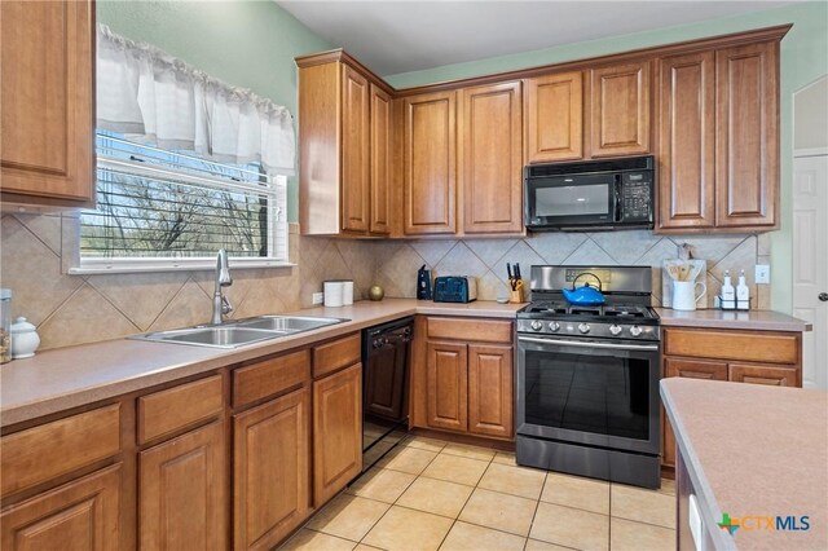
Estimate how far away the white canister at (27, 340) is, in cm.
143.8
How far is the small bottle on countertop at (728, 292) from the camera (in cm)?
277.1
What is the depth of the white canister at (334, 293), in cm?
299.6
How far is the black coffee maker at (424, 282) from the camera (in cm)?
354.3
